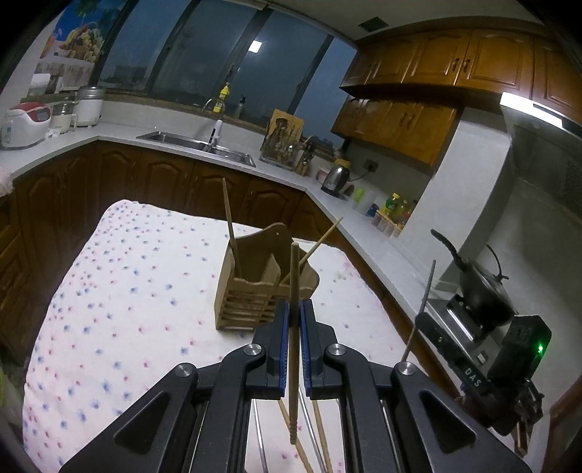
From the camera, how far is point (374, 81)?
3.821ft

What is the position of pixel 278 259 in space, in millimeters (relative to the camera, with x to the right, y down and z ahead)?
(-25, 20, 386)

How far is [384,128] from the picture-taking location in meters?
1.224

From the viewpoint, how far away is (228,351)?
327 millimetres

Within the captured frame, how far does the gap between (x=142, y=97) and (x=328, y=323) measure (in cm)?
196.3

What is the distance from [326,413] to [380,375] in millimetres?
316

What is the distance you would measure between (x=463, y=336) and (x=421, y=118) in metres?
1.108

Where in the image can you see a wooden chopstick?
[294, 284]

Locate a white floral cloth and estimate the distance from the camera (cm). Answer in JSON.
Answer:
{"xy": [120, 291], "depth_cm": 30.8}

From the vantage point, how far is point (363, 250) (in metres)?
0.847

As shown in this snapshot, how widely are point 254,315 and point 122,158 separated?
1270 millimetres

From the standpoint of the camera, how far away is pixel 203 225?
59.4 cm

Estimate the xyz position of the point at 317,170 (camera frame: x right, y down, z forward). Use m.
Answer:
(0.224, -0.695, 1.928)

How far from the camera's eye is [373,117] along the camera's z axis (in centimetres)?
133.1

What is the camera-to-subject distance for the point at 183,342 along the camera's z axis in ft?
0.989

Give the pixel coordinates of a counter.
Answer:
(364, 233)

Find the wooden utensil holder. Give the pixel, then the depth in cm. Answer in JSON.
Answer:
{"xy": [255, 295], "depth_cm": 33.5}

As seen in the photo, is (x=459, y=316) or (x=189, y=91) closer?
(x=459, y=316)

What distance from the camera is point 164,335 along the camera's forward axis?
0.957ft

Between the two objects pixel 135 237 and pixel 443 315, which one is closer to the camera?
pixel 135 237

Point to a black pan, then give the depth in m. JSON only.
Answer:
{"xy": [480, 291], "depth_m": 0.526}

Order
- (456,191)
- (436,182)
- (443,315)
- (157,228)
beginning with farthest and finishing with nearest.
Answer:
(436,182)
(456,191)
(443,315)
(157,228)
